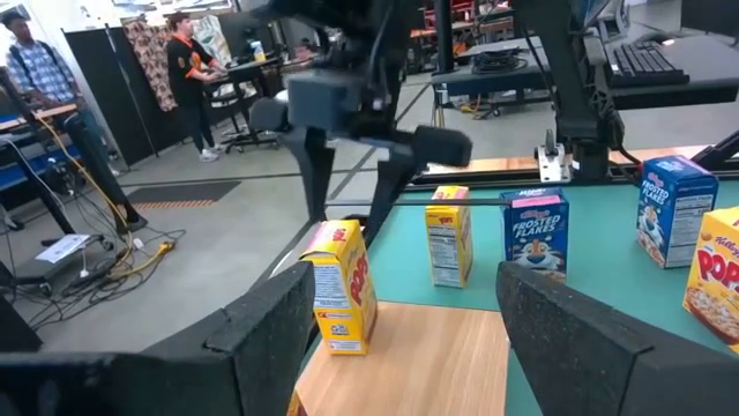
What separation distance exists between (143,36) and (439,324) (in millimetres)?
5982

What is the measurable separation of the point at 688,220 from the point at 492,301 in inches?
9.46

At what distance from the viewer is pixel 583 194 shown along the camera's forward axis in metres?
0.642

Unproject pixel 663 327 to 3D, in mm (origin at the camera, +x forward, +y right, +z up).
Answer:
(390, 307, -122)

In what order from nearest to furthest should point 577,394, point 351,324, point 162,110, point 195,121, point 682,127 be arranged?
point 577,394 < point 351,324 < point 682,127 < point 195,121 < point 162,110

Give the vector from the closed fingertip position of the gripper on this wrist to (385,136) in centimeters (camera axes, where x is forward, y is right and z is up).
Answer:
(18.8, 0.0, 7.8)

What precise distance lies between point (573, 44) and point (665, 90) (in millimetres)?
585

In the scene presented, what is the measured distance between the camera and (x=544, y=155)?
77.0 centimetres

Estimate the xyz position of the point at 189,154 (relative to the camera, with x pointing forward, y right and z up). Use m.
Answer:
(5.037, -2.475, 0.774)

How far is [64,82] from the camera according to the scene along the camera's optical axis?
146.20 inches

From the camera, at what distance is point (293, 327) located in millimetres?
87

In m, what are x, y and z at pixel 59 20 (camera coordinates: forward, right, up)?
(4.174, -3.532, 2.154)

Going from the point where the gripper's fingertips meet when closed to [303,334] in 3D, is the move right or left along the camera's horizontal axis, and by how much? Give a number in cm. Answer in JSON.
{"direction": "left", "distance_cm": 2.8}

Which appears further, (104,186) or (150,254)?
(104,186)

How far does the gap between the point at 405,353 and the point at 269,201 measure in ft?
9.567

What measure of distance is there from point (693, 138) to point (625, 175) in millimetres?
2385

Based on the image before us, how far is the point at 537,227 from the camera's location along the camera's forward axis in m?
0.438

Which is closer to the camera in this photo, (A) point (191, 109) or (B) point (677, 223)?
(B) point (677, 223)

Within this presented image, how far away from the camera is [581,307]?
0.074 metres

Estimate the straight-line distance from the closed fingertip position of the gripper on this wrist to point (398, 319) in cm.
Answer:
32.4

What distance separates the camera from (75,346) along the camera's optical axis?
6.371ft

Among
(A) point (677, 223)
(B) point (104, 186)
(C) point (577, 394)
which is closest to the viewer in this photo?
(C) point (577, 394)

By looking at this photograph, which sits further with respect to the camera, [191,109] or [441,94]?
[191,109]

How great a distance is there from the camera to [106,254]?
2.750 meters

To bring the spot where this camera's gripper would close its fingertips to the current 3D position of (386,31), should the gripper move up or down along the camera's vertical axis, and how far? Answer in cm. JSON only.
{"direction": "up", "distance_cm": 15.4}

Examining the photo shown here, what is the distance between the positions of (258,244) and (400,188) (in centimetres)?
237.8

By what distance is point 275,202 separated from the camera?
3.094m
